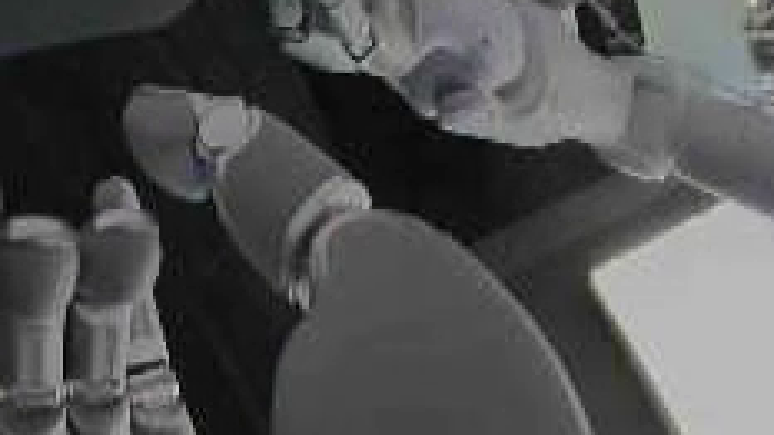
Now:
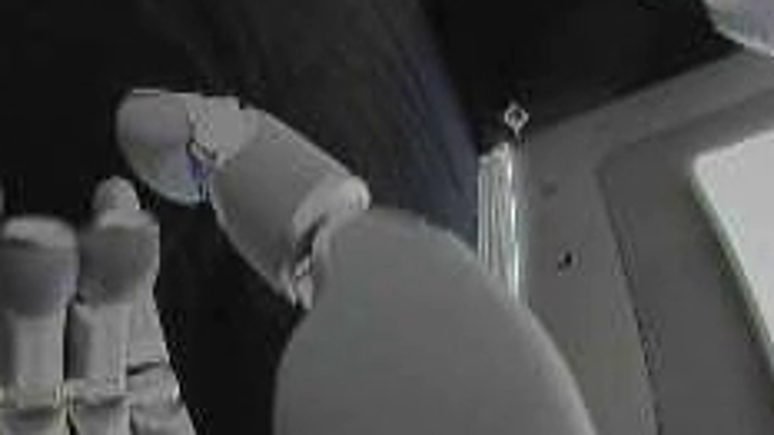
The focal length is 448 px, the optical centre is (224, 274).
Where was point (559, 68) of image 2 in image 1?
[464, 195]
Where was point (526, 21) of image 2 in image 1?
[431, 154]
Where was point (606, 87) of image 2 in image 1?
[509, 210]
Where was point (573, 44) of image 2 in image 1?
[476, 173]
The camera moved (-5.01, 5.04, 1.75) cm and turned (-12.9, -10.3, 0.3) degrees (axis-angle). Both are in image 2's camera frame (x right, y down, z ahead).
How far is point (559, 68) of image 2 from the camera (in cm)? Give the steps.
Match in image 1: (464, 195)
Lens distortion: too large to triangulate
Depth ≈ 259.1 cm
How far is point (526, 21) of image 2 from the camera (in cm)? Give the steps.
Match in image 1: (431, 154)
Lens distortion: too large to triangulate
Depth ≈ 251.2 cm
